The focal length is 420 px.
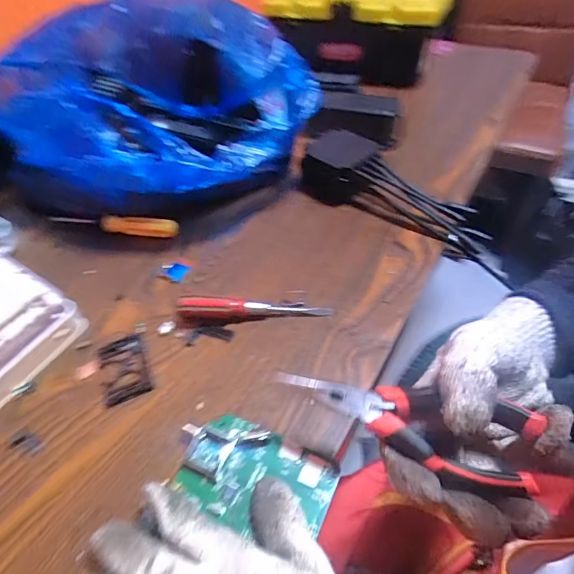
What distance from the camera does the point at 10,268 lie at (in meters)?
0.404

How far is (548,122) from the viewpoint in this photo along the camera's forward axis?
1.119 metres

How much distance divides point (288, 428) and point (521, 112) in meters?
1.038

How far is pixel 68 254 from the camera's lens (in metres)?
0.466

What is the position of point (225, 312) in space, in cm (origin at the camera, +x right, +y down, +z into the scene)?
(-5.7, 2.4, 38.3)

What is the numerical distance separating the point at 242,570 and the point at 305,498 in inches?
2.60

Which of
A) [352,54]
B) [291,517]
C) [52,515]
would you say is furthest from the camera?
[352,54]

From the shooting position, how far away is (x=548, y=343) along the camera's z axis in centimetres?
28.6

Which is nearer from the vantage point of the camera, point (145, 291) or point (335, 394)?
point (335, 394)

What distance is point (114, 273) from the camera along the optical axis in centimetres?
44.7

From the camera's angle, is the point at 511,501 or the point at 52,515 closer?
the point at 511,501

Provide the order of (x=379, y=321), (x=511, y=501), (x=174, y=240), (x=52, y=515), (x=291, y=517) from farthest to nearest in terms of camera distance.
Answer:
(x=174, y=240)
(x=379, y=321)
(x=52, y=515)
(x=291, y=517)
(x=511, y=501)

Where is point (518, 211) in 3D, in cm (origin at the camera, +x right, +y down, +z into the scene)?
(60.2, -19.5, 108.3)

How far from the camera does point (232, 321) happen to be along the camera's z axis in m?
0.388

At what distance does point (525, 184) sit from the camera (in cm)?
103.3

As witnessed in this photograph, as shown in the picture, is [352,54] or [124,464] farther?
[352,54]

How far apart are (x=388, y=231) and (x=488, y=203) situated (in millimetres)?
733

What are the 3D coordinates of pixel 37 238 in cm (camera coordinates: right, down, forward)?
(-28.8, -5.6, 48.1)

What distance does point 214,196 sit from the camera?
499 millimetres

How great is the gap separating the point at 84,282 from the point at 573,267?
1.464 feet

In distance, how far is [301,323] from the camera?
1.278ft

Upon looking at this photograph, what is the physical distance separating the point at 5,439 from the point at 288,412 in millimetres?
221

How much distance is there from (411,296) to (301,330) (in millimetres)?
112
